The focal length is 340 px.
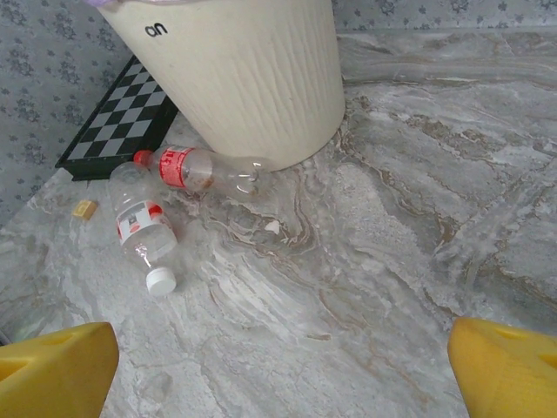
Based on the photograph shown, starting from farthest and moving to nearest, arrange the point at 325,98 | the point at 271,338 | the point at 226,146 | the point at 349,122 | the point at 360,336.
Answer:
the point at 349,122 → the point at 226,146 → the point at 325,98 → the point at 271,338 → the point at 360,336

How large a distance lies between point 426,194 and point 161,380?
1.179ft

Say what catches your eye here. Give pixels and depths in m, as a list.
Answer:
- checkerboard (117, 123): 0.632 m

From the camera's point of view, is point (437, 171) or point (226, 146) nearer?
point (437, 171)

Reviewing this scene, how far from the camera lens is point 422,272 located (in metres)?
0.340

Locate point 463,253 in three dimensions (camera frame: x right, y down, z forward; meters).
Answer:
(0.183, 0.044, 0.336)

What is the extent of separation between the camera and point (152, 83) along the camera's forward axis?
674 millimetres

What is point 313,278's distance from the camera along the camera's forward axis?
0.375 meters

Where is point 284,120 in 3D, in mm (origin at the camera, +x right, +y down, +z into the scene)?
(5, -106, 407)

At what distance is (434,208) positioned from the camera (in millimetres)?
374

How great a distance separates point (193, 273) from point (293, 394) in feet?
0.628

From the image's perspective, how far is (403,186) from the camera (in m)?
0.403

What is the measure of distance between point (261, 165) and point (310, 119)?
3.50 inches

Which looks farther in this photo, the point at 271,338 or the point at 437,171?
the point at 437,171

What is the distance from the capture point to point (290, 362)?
333 millimetres

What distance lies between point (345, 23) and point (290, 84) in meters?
0.367

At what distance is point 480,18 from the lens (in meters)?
0.526

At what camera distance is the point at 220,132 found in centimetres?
42.5
